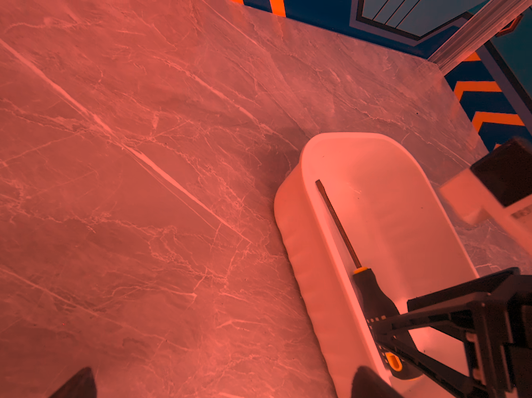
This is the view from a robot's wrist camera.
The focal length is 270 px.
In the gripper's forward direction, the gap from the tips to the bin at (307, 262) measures 122 mm.
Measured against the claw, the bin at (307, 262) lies right.
